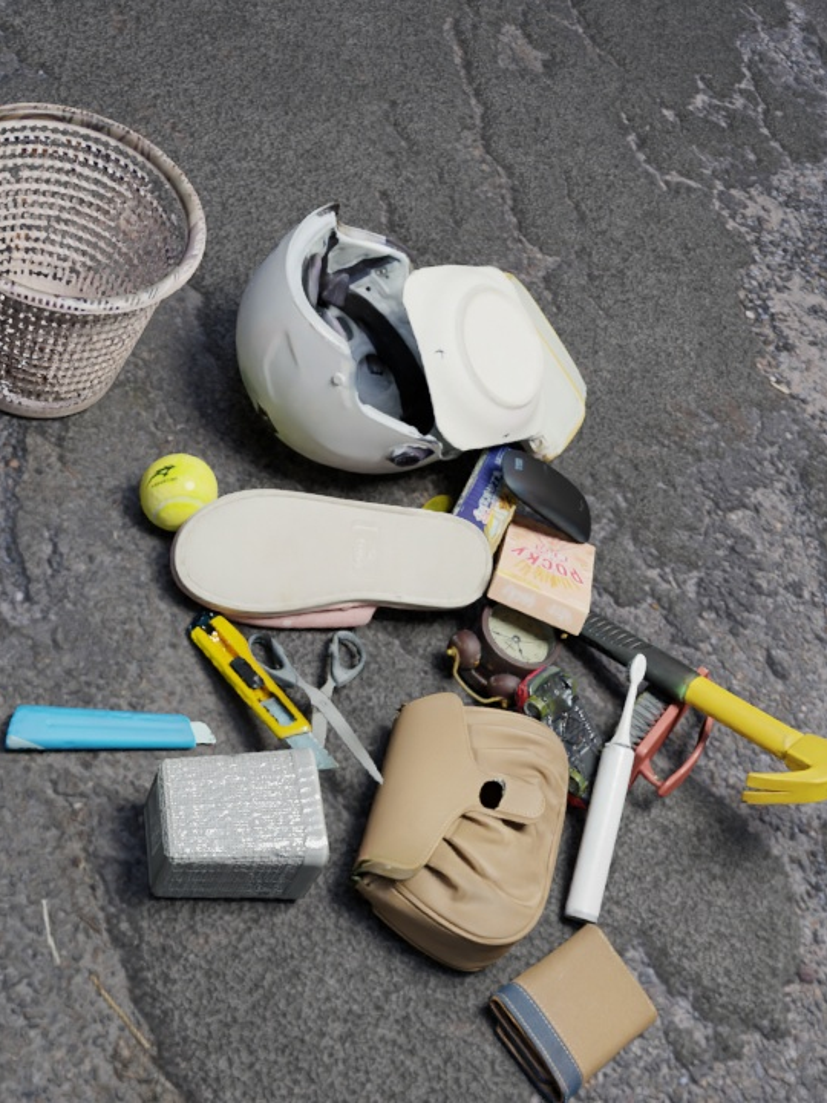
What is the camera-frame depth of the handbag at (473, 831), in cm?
106.9
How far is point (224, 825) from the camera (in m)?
0.967
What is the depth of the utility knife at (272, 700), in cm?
109.3
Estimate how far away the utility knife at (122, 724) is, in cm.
106.3
